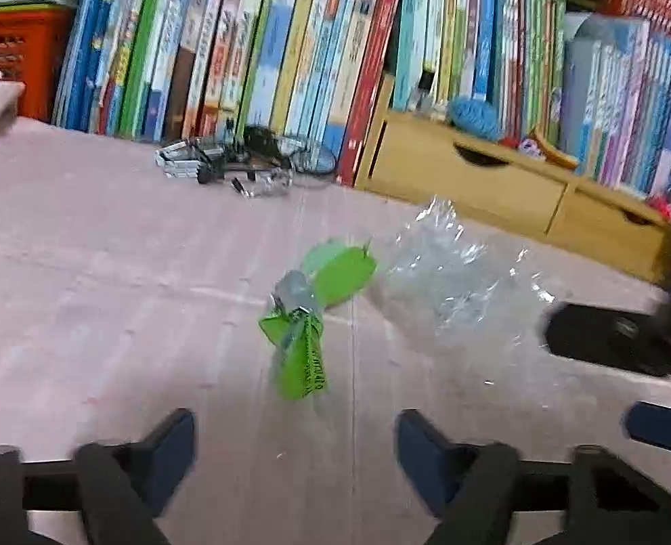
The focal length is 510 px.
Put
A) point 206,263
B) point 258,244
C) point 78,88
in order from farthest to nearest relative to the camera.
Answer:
1. point 78,88
2. point 258,244
3. point 206,263

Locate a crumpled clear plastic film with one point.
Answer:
(459,275)

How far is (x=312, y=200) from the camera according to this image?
0.469 metres

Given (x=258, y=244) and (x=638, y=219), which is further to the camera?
(x=638, y=219)

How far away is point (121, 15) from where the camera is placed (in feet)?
1.545

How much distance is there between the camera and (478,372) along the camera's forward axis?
10.98 inches

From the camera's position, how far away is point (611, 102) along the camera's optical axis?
0.538 meters

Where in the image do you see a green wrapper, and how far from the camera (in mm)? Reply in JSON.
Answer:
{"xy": [305, 316], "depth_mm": 239}

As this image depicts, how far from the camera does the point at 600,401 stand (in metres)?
0.288

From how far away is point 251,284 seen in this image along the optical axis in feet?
0.986

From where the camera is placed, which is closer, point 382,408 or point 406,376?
point 382,408

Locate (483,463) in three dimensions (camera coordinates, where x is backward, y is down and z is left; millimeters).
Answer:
(-88, 36, -29)

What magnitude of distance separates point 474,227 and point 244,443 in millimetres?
404

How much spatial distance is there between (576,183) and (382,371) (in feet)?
1.465

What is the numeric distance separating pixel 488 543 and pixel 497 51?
62.3cm

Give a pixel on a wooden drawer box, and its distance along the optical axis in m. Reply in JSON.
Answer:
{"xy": [508, 194], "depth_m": 0.577}

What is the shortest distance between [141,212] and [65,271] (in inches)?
4.04

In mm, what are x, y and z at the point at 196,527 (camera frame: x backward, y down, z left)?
(-149, 85, 46)

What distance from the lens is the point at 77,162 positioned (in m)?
0.409

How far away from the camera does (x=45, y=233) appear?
0.287 meters
